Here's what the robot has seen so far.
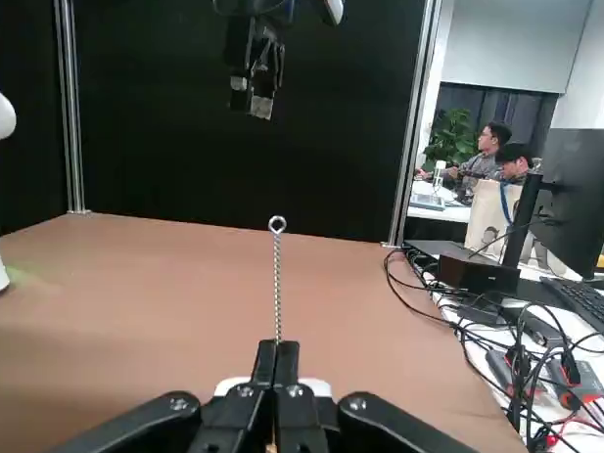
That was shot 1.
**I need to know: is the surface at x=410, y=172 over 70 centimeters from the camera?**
yes

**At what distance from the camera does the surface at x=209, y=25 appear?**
around 117.5 centimeters

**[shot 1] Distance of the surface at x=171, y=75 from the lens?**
around 121.8 centimeters

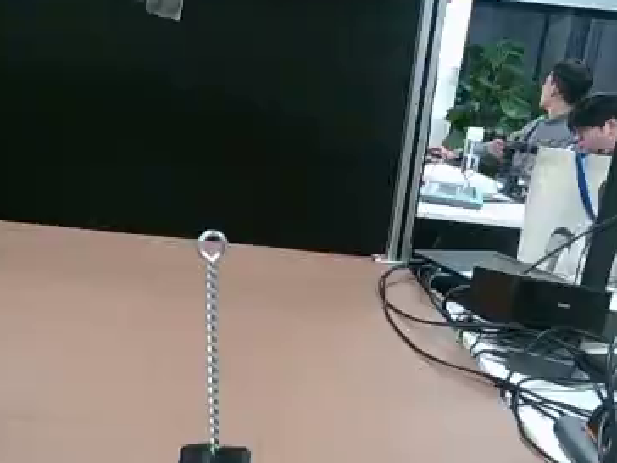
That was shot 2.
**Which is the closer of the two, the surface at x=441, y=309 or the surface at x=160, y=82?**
the surface at x=441, y=309

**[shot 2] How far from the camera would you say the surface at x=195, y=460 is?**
around 13.9 centimeters

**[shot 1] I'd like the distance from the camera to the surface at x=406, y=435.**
around 8.9 centimeters

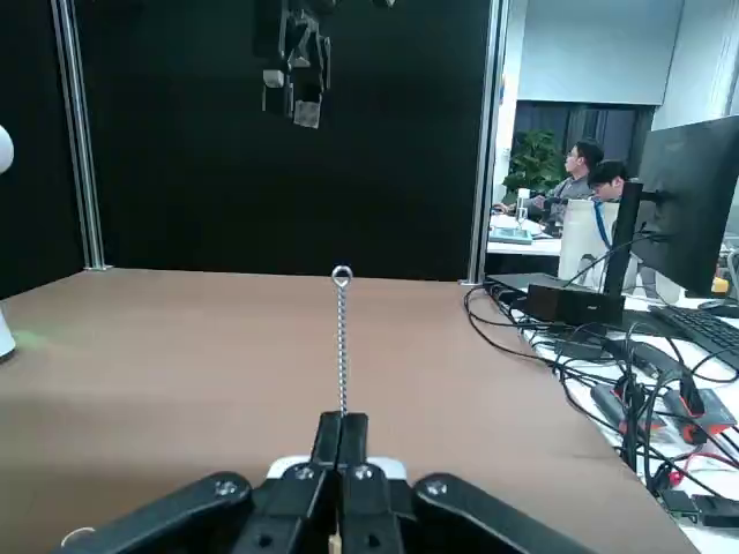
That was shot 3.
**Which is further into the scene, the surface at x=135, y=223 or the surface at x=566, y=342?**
the surface at x=135, y=223

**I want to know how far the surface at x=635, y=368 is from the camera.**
around 81.6 centimeters

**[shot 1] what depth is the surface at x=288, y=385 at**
around 11.6 centimeters

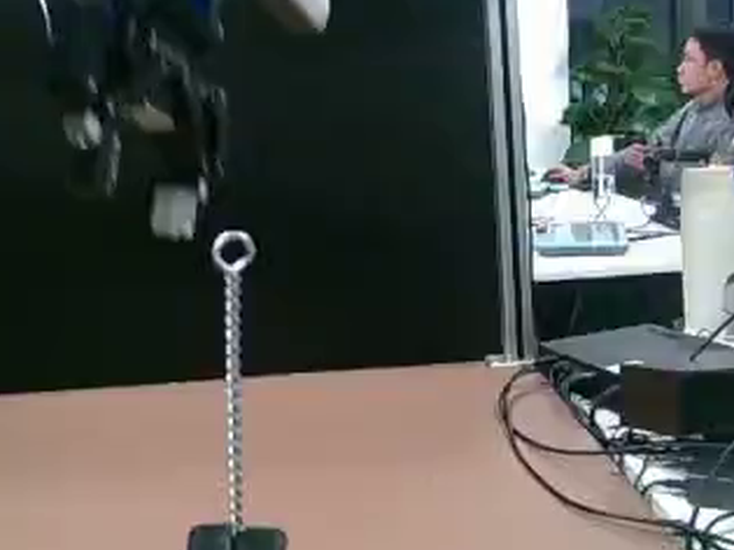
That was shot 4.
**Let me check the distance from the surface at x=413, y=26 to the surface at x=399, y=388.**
around 50.6 centimeters

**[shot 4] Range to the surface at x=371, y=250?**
around 132.4 centimeters

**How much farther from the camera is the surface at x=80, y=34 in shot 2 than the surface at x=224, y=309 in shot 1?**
43.7 centimeters

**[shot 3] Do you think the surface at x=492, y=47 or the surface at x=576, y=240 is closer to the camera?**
the surface at x=492, y=47

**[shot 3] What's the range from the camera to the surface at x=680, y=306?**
around 118.5 centimeters

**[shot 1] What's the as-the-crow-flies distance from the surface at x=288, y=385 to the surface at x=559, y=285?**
around 120.2 centimeters

